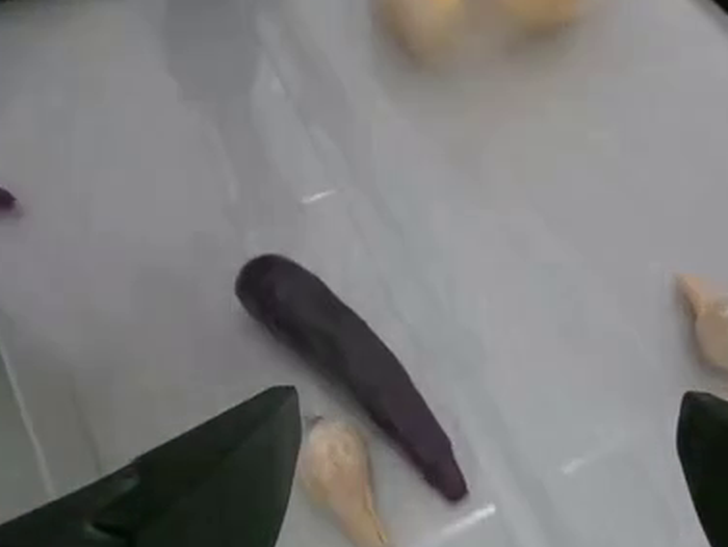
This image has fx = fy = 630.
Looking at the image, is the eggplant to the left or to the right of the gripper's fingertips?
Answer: left
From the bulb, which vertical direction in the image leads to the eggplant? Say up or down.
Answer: up
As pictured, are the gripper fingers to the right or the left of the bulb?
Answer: right
